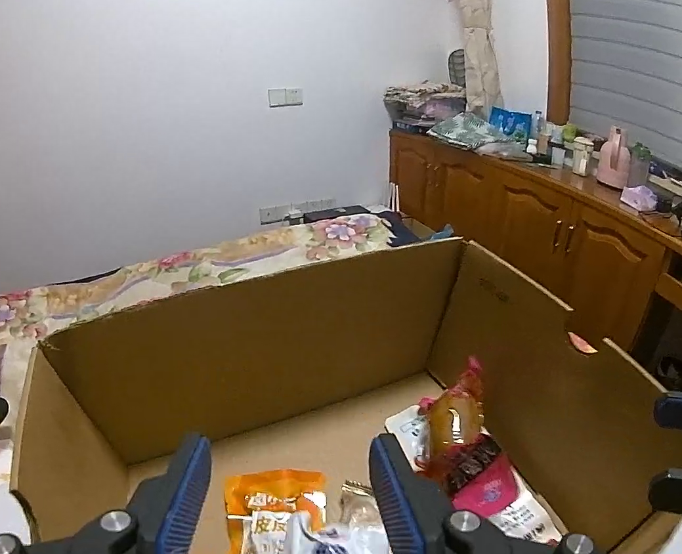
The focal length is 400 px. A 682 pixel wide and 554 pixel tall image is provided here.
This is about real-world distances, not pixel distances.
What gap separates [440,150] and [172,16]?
4.477 feet

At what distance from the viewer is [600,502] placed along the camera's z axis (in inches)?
7.33

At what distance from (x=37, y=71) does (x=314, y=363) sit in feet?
6.10

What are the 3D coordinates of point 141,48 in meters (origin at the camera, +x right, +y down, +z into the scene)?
(-0.822, -1.055, 1.417)

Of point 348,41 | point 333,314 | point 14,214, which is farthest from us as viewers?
point 348,41

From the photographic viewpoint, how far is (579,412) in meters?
0.21

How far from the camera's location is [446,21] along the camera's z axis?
6.444ft

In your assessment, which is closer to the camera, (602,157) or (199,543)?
(199,543)

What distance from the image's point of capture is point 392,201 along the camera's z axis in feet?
7.54

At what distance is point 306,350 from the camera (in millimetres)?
275

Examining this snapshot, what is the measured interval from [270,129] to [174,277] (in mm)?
1098

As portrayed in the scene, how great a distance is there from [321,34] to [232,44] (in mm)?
448

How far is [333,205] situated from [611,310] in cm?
151.5

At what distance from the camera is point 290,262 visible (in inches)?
45.89

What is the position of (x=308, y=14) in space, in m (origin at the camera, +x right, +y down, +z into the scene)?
(-0.110, -1.303, 1.673)

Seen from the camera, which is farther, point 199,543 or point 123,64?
point 123,64

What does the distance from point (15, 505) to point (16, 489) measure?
174mm

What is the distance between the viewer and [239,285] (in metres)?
0.23

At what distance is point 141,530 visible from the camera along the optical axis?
0.06 metres

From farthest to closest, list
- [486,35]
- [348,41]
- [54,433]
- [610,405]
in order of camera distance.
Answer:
[348,41] → [486,35] → [610,405] → [54,433]

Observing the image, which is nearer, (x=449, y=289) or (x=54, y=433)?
(x=54, y=433)

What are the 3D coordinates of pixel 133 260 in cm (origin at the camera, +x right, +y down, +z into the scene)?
(-102.6, -11.1, 183.0)

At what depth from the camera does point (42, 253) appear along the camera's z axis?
1567 mm
